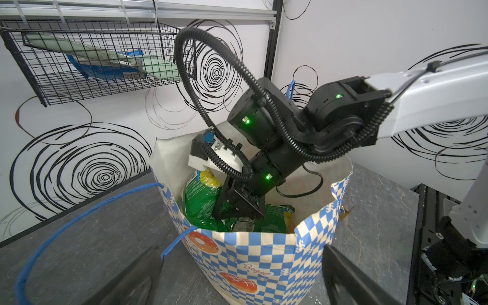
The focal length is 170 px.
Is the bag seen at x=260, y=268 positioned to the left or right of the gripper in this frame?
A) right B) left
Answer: A
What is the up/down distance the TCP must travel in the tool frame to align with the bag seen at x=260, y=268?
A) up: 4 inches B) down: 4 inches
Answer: B
